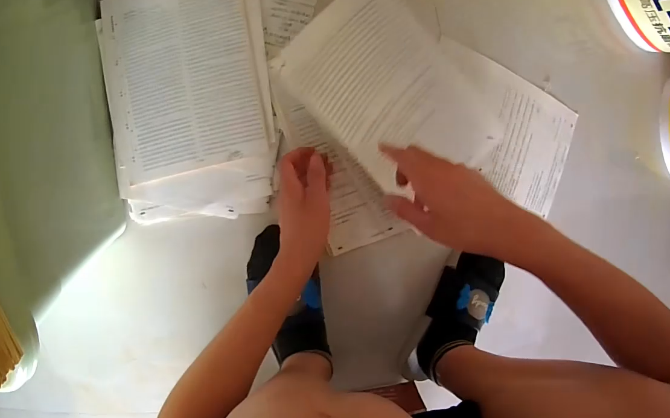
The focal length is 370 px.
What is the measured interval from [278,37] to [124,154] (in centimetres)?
27.4

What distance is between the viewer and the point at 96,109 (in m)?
0.428

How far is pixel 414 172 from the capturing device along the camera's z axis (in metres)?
0.349

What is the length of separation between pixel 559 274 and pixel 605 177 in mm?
611

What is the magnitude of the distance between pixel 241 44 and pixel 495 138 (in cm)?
39.8

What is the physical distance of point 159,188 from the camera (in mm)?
482

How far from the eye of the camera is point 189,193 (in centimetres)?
49.0

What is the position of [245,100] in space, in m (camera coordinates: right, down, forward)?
(-0.116, -0.146, 0.468)

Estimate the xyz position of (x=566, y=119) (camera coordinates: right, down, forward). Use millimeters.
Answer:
(420, -173, 563)

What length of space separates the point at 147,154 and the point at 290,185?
8.53 inches

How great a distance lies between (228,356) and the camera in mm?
336

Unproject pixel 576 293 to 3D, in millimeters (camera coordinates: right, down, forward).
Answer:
(226, 70, 285)

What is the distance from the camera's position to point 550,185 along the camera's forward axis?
1.911ft

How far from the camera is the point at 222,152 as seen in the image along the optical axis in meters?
0.480

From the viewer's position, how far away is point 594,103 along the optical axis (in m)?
0.679

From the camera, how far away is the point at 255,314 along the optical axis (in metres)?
0.369
